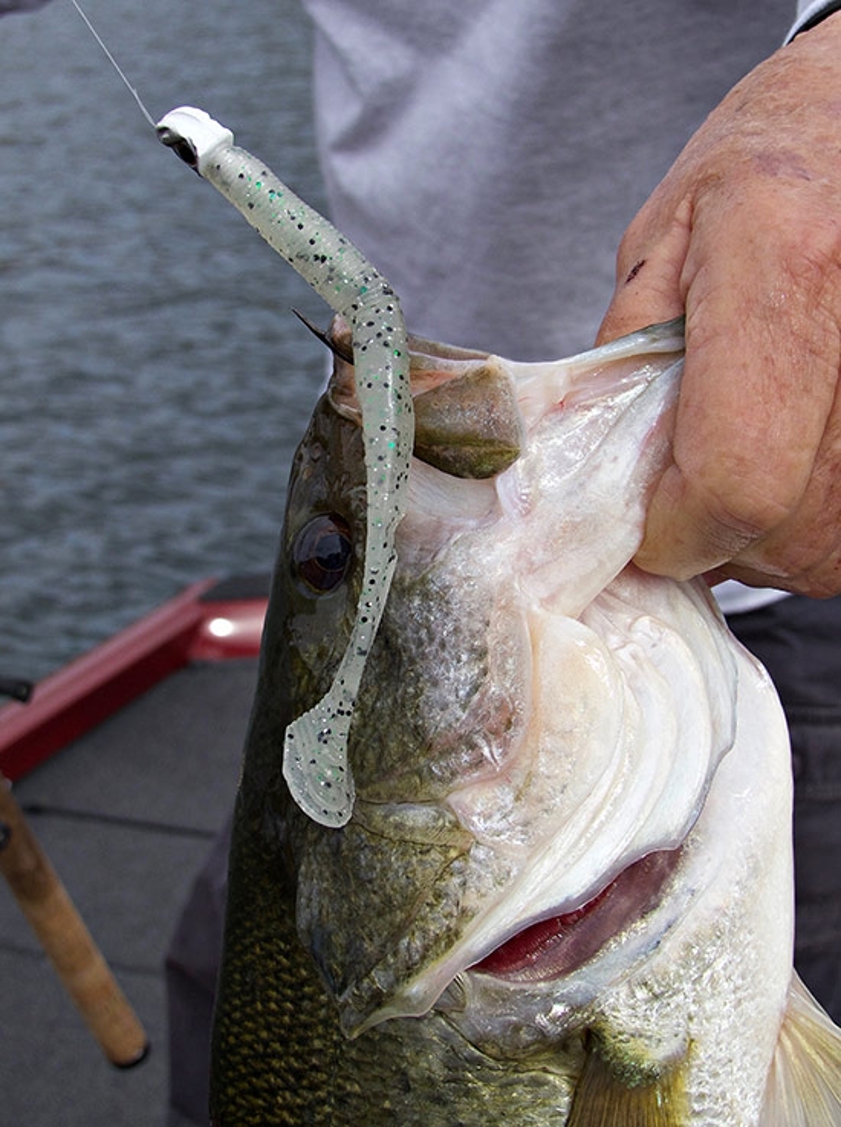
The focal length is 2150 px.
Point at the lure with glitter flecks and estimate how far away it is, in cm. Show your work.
Position in the image: (378, 425)
Endpoints: (213, 120), (347, 817)
Size in pixels = sqrt((347 - 213)^2 + (817 - 120)^2) = 710 px
Physical size ≈ 12.0 cm
Distance = focal length * physical size / size in pixels = 2150 * 12.0 / 710 = 36.3 cm
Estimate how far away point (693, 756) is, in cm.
40.1
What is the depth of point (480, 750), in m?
0.40
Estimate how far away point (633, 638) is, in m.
0.40
